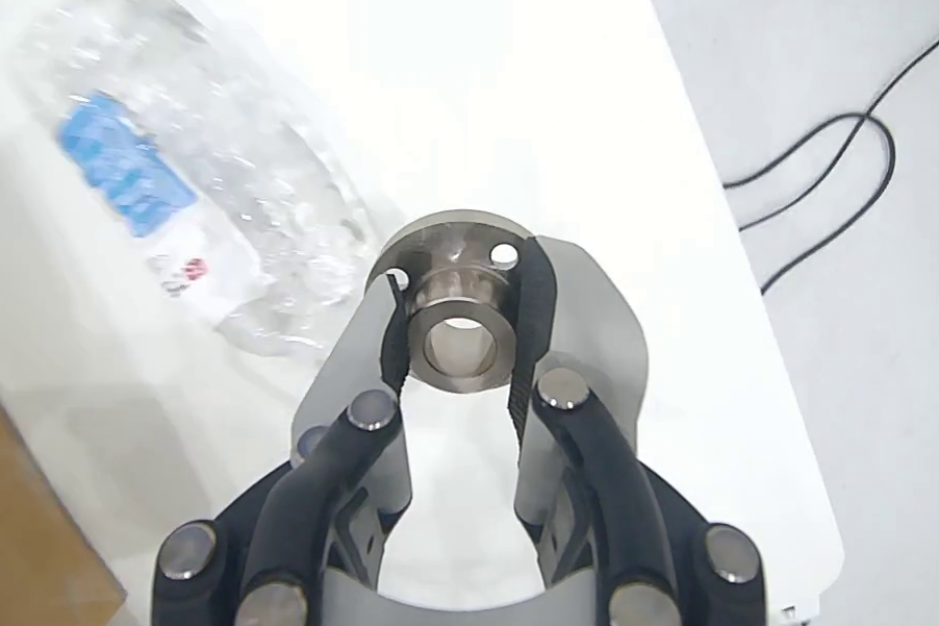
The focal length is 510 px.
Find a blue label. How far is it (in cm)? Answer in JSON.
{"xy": [119, 161], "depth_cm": 17.7}
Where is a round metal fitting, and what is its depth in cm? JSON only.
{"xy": [452, 265], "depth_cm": 12.8}
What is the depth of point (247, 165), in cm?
19.2
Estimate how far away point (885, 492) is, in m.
0.834
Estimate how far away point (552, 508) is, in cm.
8.9
